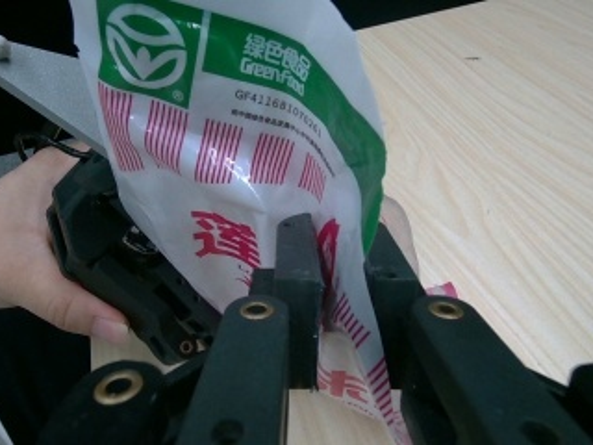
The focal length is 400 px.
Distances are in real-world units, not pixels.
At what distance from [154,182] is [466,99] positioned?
33.7 centimetres

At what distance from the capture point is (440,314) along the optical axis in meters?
0.070

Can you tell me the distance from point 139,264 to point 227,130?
93 mm

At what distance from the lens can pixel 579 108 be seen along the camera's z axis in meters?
0.344

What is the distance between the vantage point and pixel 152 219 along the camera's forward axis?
0.113 m

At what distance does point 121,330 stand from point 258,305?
0.382ft

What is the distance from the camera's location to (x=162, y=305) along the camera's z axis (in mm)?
161

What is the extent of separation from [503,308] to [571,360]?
1.54 inches

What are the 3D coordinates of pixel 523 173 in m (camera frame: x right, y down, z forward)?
(0.167, -0.036, 0.296)

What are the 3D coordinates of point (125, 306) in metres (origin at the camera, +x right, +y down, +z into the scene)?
(-0.069, 0.034, 0.160)

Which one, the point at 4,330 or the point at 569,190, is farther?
the point at 4,330

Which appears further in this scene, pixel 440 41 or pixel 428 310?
pixel 440 41

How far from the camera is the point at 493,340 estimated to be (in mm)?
63

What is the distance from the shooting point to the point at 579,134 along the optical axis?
1.054 ft

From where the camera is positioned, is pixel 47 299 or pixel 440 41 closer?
pixel 47 299

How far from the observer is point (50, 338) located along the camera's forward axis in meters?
0.306

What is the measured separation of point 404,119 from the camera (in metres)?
0.347

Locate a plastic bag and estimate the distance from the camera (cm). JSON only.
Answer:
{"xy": [225, 112], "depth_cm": 8.9}
